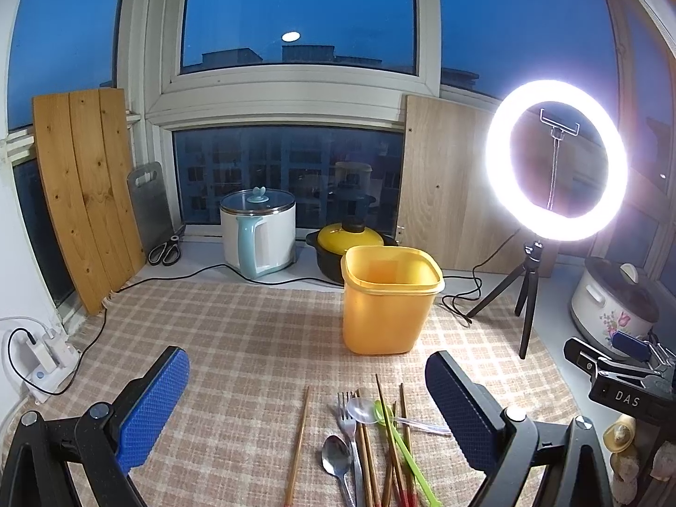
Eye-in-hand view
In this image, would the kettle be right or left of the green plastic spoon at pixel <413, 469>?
left

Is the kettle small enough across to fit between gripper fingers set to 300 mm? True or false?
true

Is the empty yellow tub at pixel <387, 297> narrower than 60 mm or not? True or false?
false

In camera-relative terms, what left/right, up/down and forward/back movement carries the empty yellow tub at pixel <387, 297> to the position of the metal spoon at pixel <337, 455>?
70 mm to the left, 181 mm down, 79 mm back

